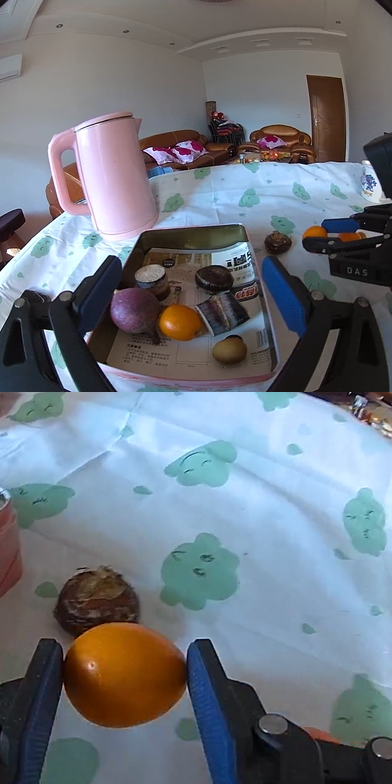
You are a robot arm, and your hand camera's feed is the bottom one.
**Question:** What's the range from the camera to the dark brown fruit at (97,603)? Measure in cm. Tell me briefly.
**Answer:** The depth of the dark brown fruit at (97,603) is 16.7 centimeters.

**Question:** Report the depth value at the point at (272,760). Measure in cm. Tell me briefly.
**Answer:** The point at (272,760) lies at roughly 7.6 centimeters from the camera.

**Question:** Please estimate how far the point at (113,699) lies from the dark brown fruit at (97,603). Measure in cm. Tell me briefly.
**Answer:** From the point at (113,699) to the dark brown fruit at (97,603) it is 6.5 centimeters.

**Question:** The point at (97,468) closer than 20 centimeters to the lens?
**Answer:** no

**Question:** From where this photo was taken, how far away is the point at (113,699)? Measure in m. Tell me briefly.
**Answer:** The point at (113,699) has a depth from the camera of 0.111 meters.

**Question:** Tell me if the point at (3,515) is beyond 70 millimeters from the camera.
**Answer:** yes

